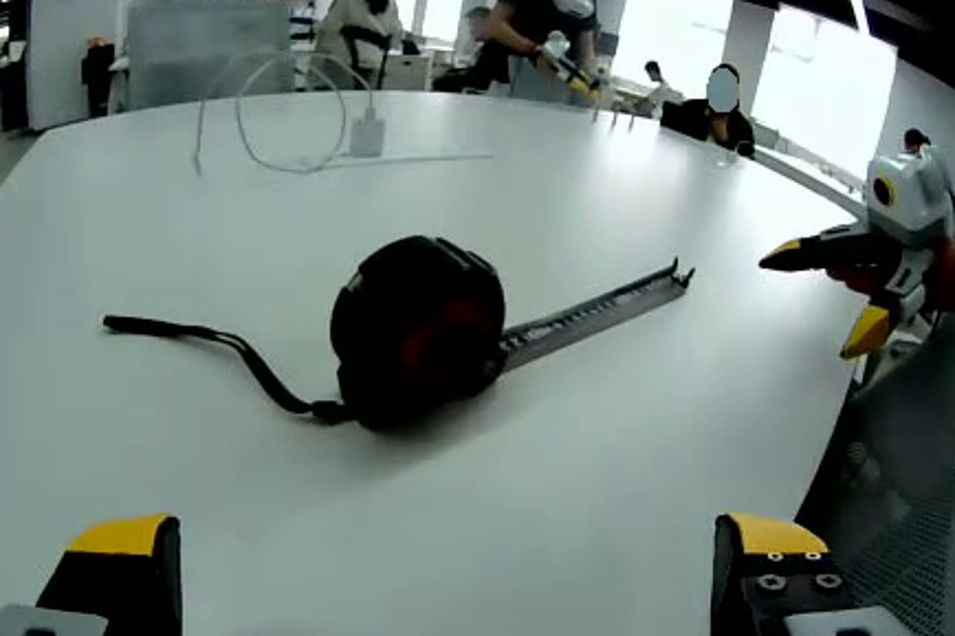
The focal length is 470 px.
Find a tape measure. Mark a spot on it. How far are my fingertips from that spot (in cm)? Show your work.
Where the fingertips would meet: pixel (477, 527), depth ≈ 11.6 cm
Tape measure: pixel (419, 335), depth ≈ 19.5 cm
Forward = object depth - fingertip depth = 19.5 - 11.6 = 7.9 cm
Right of the fingertips ≈ -2.2 cm
Down from the fingertips ≈ -4.7 cm
Straight-line distance = √(forward² + right² + down²) = √(7.9² + (-2.2)² + (-4.7)²) = 9.5 cm
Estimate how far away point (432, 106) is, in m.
1.064
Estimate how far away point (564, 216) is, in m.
0.544
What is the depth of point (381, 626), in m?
0.149
